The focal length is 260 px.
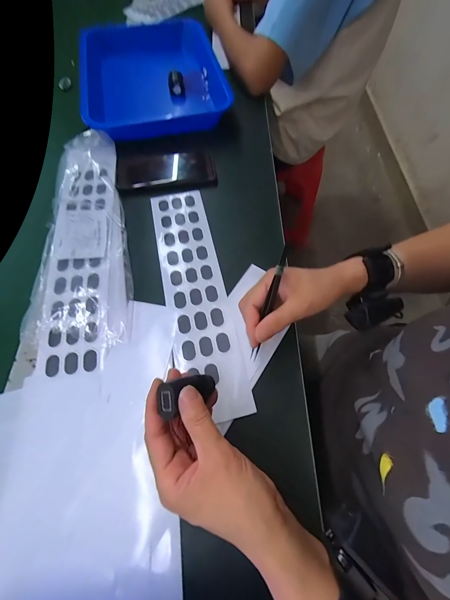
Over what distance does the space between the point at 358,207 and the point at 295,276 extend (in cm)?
127.7

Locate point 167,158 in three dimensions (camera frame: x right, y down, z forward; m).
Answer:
(-0.100, -0.245, 0.456)

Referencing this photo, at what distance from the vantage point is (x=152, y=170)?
442mm

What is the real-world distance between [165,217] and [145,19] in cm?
67.0

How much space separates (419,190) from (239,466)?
1.28 m

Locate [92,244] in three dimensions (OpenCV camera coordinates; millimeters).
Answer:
(-185, -78, 365)

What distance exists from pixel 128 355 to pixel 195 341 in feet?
0.27

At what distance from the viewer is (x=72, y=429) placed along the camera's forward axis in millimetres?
282

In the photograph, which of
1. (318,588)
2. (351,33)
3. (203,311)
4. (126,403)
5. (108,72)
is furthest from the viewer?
(108,72)

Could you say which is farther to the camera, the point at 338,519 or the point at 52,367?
the point at 52,367

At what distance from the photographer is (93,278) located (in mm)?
345

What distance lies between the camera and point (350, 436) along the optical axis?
0.32 metres

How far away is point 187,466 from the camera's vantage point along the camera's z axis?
204 millimetres

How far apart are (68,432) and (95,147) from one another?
1.382 feet

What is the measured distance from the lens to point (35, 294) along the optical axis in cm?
32.7

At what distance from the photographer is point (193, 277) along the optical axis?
14.27 inches

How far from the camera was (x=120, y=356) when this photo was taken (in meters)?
0.31

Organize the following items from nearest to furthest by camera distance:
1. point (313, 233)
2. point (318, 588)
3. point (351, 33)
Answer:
point (318, 588) → point (351, 33) → point (313, 233)

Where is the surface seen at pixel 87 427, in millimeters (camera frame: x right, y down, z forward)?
(-148, 138, 283)

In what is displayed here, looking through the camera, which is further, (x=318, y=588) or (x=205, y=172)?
(x=205, y=172)

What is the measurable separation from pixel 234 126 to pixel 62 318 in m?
0.46

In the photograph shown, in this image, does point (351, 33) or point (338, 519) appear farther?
point (351, 33)

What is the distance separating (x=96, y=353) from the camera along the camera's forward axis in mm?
313
